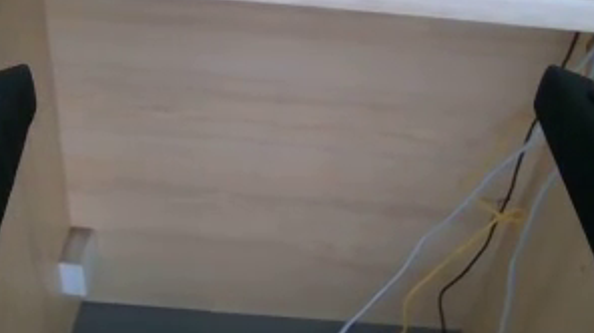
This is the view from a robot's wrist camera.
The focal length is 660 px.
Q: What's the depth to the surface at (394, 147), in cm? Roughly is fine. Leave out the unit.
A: 98
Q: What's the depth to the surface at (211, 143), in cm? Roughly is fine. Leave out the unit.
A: 97
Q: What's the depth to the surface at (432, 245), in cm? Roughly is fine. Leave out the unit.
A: 110
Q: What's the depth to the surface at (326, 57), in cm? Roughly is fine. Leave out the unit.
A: 87
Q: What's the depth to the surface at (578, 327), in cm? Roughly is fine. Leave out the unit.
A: 89
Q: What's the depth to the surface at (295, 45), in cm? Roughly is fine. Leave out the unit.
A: 86
